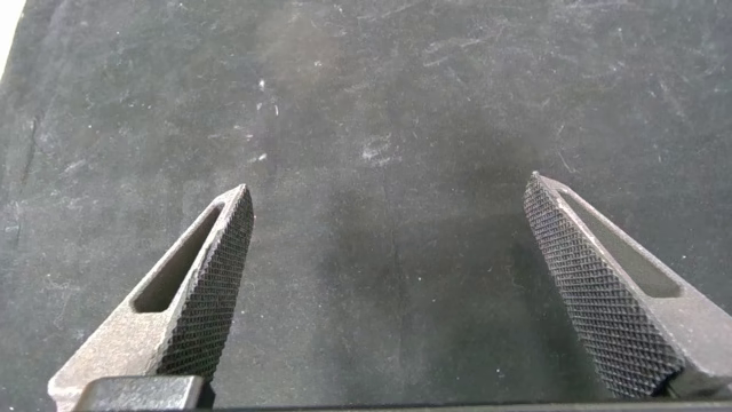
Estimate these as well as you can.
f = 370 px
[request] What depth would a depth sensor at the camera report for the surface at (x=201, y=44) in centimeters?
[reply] 28.1 cm
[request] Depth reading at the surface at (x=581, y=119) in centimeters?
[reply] 22.2 cm
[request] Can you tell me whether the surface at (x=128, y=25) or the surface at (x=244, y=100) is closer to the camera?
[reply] The surface at (x=244, y=100)
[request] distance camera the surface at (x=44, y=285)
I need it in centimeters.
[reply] 22.3 cm
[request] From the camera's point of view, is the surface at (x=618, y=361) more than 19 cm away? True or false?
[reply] False
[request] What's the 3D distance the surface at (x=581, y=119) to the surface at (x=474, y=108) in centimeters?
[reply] 6.4 cm
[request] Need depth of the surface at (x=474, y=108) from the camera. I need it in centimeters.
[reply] 23.3 cm
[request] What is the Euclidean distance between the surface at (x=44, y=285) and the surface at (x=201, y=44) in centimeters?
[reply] 19.5 cm
